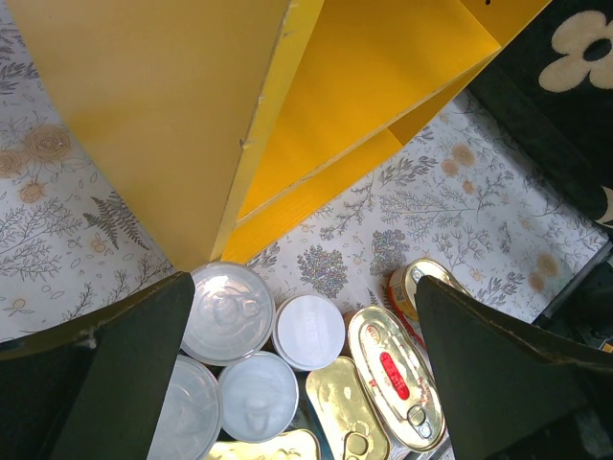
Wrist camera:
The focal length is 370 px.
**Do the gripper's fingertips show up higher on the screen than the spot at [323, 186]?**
no

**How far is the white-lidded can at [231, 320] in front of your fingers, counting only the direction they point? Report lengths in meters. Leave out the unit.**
0.030

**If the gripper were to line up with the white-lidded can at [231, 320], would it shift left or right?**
left

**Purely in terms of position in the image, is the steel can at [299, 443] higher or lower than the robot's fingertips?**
lower

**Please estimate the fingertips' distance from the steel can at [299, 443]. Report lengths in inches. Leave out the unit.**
8.9

